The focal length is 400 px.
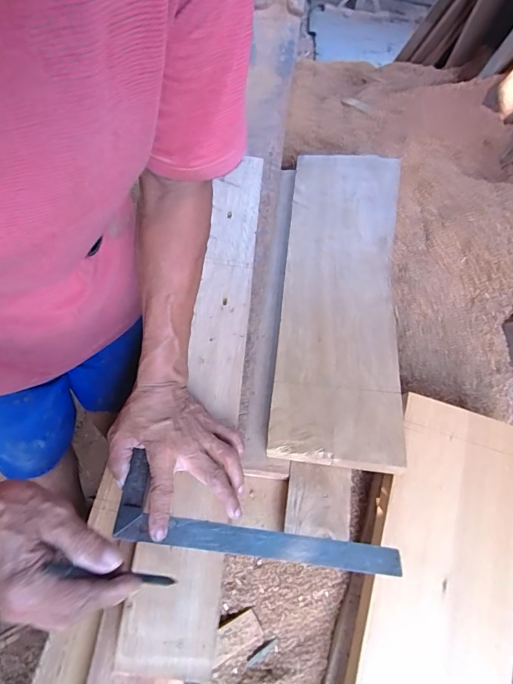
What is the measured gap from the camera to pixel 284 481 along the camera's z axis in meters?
0.64

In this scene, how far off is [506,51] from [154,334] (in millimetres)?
1481

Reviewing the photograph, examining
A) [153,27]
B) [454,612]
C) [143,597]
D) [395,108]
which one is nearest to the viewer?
[153,27]

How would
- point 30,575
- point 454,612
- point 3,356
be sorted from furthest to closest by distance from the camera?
point 454,612 → point 3,356 → point 30,575

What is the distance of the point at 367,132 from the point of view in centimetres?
130.9

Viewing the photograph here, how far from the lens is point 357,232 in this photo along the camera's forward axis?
2.825 ft

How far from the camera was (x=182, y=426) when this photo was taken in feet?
1.40

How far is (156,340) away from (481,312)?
2.586 ft

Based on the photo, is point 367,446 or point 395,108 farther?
point 395,108

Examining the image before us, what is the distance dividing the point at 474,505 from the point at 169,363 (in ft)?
1.65

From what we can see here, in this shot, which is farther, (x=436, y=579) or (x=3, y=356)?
(x=436, y=579)

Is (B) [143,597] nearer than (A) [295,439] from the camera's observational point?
Yes

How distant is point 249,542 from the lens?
1.346ft

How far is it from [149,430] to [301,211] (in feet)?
2.18

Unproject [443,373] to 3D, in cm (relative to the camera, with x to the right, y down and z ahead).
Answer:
(38.4, 6.9, 85.8)

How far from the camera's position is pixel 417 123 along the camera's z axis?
51.30 inches

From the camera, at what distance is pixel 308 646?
1.976 feet

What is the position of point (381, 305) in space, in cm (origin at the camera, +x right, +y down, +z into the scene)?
(22.2, -6.5, 74.1)

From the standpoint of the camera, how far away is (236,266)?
2.056 ft

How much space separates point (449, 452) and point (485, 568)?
16.1 cm

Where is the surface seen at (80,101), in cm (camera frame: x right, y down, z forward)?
(-10.7, -14.3, 23.5)

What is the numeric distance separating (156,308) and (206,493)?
0.693 ft

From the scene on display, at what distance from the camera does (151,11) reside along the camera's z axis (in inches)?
8.67
